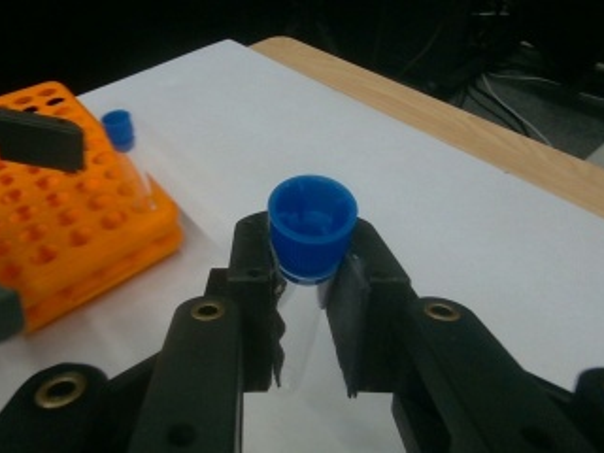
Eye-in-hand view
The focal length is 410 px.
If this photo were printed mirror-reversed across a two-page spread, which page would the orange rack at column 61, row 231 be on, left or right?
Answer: Right
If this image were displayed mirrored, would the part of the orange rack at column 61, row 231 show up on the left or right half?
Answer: Right
